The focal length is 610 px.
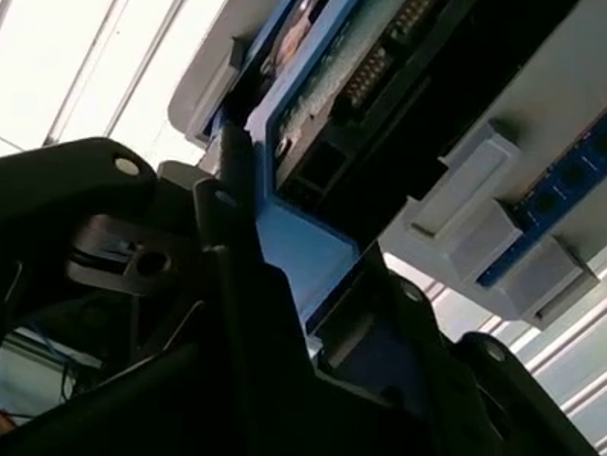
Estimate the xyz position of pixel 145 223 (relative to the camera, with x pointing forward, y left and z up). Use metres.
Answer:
(0.111, 0.029, 0.001)

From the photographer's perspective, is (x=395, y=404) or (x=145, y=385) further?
(x=395, y=404)

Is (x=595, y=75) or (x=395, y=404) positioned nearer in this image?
(x=395, y=404)

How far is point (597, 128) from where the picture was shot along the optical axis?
0.268 m

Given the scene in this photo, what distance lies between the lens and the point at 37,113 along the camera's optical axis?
261mm

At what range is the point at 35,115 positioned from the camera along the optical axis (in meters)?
0.261

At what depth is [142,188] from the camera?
111 mm

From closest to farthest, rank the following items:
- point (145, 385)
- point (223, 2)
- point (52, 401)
point (145, 385), point (223, 2), point (52, 401)

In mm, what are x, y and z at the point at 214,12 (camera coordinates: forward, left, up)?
(243, 36, 87)

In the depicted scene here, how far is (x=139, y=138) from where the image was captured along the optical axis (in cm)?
26.9

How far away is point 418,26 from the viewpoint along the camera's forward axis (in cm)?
10.2

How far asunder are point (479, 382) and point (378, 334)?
0.072 ft

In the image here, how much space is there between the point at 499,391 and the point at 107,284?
0.076 m

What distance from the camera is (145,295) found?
0.108 metres

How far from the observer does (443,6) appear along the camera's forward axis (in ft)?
0.328

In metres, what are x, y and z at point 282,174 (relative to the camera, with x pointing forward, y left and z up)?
(0.120, 0.004, 0.011)

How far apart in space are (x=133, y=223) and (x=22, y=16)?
179 mm

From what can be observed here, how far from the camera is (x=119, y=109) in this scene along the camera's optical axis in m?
0.262

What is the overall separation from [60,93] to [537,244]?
0.229m

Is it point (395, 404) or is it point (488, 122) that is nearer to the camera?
point (395, 404)

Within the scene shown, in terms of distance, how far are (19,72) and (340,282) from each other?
0.192m

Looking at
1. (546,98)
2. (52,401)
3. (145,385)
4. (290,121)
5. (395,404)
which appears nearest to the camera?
(145,385)

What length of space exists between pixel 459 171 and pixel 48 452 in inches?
9.15
